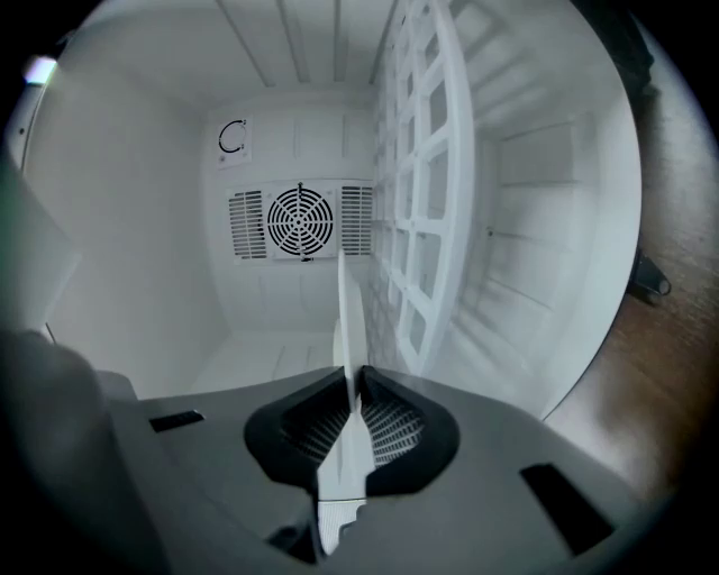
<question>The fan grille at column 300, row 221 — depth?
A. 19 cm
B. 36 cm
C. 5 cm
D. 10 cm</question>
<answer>A.</answer>
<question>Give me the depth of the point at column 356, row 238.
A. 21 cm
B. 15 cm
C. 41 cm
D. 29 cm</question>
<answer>A.</answer>
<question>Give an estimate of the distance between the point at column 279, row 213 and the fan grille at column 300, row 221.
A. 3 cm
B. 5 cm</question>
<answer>A.</answer>
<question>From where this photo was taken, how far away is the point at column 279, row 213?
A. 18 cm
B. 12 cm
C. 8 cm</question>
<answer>A.</answer>
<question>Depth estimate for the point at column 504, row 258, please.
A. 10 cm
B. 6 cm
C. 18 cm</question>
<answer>C.</answer>
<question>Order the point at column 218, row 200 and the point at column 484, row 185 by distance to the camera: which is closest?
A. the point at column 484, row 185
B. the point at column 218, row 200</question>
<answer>B.</answer>
